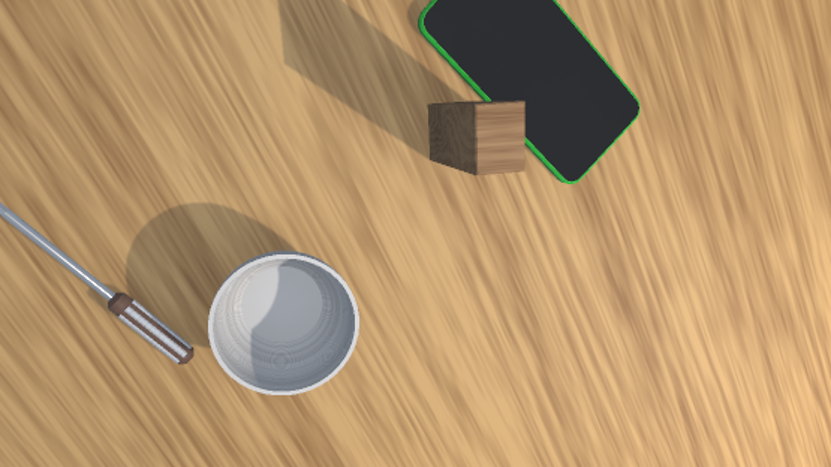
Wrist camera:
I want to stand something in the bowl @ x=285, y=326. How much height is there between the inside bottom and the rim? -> 41 mm
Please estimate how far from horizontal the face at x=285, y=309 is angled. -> 0 deg
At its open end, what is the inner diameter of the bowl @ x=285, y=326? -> 81 mm
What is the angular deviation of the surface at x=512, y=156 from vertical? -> 90 deg
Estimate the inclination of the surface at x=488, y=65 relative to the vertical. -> 90 deg
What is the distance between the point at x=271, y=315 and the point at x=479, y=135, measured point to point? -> 179 mm
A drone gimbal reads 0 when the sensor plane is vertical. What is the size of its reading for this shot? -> 72 deg
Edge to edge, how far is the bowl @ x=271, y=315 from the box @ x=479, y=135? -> 89 mm
